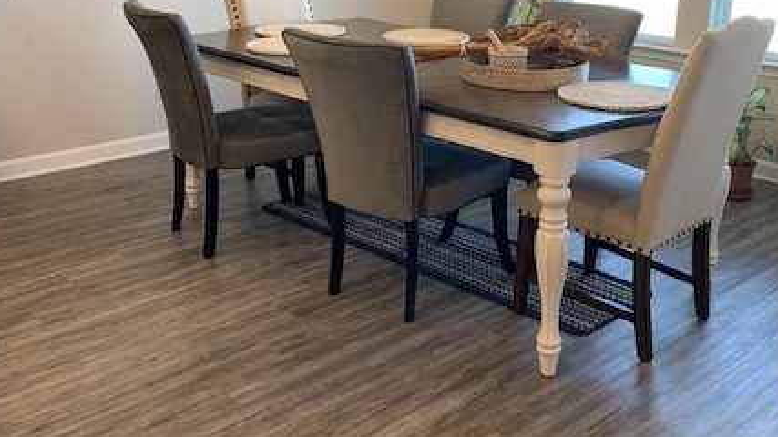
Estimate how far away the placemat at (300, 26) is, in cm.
359.0
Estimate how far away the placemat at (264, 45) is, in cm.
318.2
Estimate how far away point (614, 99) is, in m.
2.602
